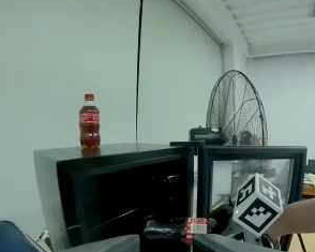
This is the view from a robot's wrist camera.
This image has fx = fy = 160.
Is pixel 305,52 nearer to the camera than the held bottle located at 185,229, or the other way round?
the held bottle located at 185,229
Checking: how far is pixel 245,40 from my camera right now? Roughly is fine.
roughly 9 feet
what depth is pixel 300,115 at
Roughly is fine.
roughly 8 feet
Report the depth value at pixel 174,76. Roughly is fine.
roughly 5 feet
Which is at a greater distance from the camera, pixel 305,90 or pixel 278,202?
pixel 305,90
need distance pixel 245,40 to the held bottle located at 185,229
Roughly is fine.
roughly 11 feet
Find out if pixel 262,205 is farther than 1 foot from the camera
no
